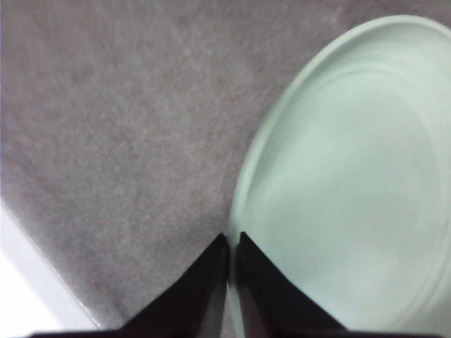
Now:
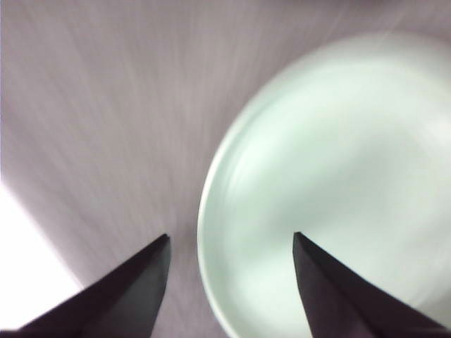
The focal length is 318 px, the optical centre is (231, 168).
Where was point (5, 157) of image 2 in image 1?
out of view
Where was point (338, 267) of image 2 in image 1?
on the gripper
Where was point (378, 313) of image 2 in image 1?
on the gripper
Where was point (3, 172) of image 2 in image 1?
out of view
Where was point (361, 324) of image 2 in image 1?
on the gripper
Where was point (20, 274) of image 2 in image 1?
out of view
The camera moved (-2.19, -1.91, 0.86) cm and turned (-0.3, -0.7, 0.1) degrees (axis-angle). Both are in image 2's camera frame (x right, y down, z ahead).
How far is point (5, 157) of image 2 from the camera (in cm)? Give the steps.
In image 1: out of view, so can't triangulate
Depth ~ 17.7 cm
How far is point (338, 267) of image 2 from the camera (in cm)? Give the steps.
In image 1: it moves with the camera, so can't triangulate
Depth ~ 9.7 cm
